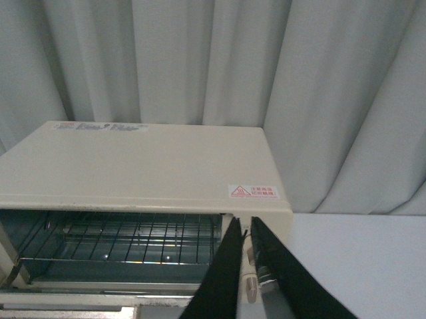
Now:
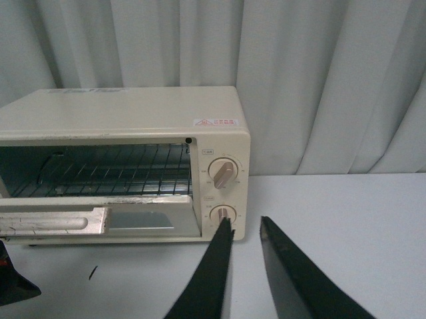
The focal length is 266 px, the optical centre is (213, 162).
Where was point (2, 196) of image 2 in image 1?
[9, 258]
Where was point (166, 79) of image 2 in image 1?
[188, 116]
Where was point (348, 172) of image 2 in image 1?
[369, 213]
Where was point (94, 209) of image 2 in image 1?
[123, 308]
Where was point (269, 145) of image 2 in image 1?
[292, 185]
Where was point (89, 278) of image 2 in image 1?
out of view
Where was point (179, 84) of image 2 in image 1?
[202, 122]
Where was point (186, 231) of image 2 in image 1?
hidden
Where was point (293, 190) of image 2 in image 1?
[314, 233]
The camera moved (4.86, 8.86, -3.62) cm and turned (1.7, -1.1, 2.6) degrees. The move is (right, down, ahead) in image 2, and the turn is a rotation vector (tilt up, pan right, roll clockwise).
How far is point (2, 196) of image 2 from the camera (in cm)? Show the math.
Match in image 1: (9, 258)
Lens distortion: small
Without the rotation = (9, 258) rotated by (-1.7, 1.1, -2.6) degrees = (19, 275)
Shift in y = 275 - 196 = 79 px
Pixels from centre = 275 - 162 = 113 px
Depth = (focal length * move down - pixels from centre * move ahead) / shift = (266 * 8.86 - 113 * (-3.62)) / 79 = (2356.76 - (-409.06)) / 79 = 2765.82 / 79 = 35.0 cm
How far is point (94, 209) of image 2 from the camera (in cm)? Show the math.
Match in image 1: (123, 308)
Lens distortion: small
Without the rotation = (123, 308) rotated by (-1.7, 1.1, -2.6) degrees = (134, 321)
Shift in y = 321 - 209 = 112 px
Pixels from centre = 321 - 162 = 159 px
Depth = (focal length * move down - pixels from centre * move ahead) / shift = (266 * 8.86 - 159 * (-3.62)) / 112 = (2356.76 - (-575.58)) / 112 = 2932.34 / 112 = 26.2 cm
